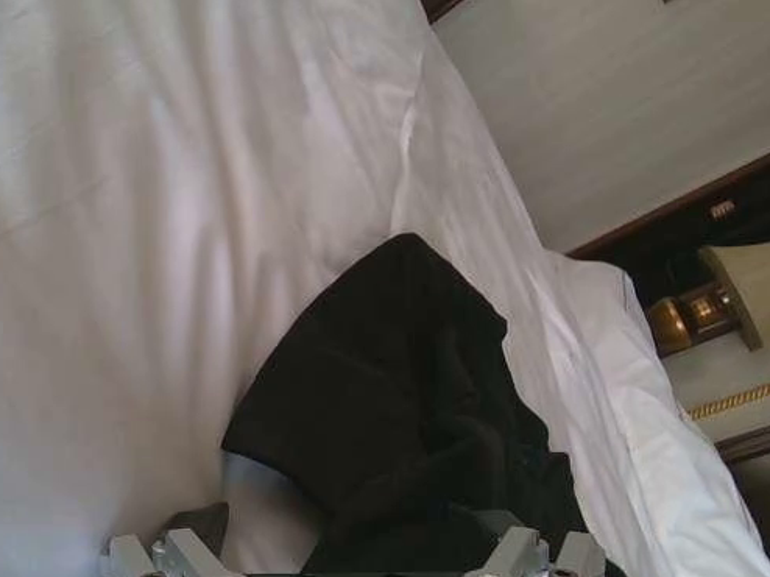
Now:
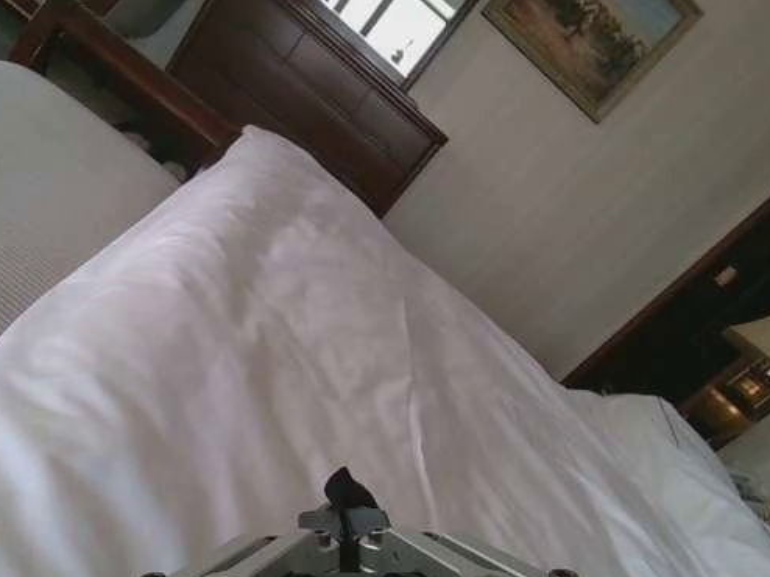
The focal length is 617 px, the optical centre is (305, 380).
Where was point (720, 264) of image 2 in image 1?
[718, 197]
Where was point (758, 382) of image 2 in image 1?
[711, 306]
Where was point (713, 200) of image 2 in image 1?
[743, 126]
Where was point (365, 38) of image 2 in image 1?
out of view
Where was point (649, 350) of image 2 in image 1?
[623, 262]
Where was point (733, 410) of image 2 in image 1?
[679, 327]
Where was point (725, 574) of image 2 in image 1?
[626, 417]
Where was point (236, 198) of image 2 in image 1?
out of view
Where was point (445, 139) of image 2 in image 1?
out of view
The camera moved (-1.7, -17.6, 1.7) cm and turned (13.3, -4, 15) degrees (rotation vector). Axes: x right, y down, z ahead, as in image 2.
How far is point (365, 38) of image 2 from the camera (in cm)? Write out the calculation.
Match in image 1: out of view, so can't triangulate
Estimated depth ≈ 291.6 cm
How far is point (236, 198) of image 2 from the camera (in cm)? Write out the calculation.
Match in image 1: out of view, so can't triangulate
Estimated depth ≈ 86.8 cm
